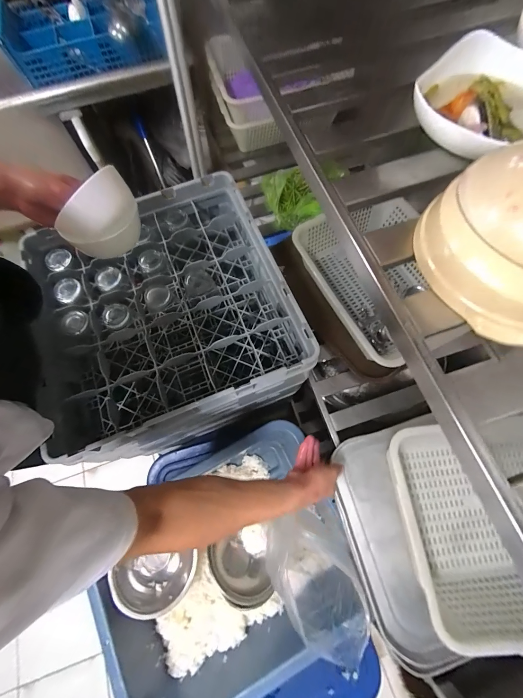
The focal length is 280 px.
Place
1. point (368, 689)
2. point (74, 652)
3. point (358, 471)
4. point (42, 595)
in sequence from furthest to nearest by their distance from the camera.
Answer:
1. point (74, 652)
2. point (368, 689)
3. point (358, 471)
4. point (42, 595)

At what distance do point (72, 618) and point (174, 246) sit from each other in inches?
65.43

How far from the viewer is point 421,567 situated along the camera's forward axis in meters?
0.464

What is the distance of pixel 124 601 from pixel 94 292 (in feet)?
2.082

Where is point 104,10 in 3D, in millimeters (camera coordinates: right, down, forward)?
(-411, -885, 653)

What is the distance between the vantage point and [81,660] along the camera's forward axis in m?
1.089

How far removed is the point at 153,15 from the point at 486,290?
1026 millimetres

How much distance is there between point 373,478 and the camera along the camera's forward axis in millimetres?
602

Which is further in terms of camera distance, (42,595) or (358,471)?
(358,471)

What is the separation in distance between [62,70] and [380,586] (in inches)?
54.22

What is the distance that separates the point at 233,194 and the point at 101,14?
623mm

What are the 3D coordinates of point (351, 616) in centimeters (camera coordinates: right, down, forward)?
(15.9, 47.7, 54.6)

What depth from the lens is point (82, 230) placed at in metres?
0.324

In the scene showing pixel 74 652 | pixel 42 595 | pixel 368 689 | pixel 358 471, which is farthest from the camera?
pixel 74 652

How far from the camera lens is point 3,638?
185 mm

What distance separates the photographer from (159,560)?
25.75 inches

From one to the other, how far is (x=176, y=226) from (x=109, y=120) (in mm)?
1143

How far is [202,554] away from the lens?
667 millimetres

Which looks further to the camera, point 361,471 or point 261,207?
point 261,207

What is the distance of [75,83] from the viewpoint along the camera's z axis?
688 mm

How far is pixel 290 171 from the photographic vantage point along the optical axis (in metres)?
0.861

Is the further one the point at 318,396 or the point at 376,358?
the point at 318,396

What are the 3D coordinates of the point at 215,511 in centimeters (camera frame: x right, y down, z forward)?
(-6.4, 21.6, 38.7)
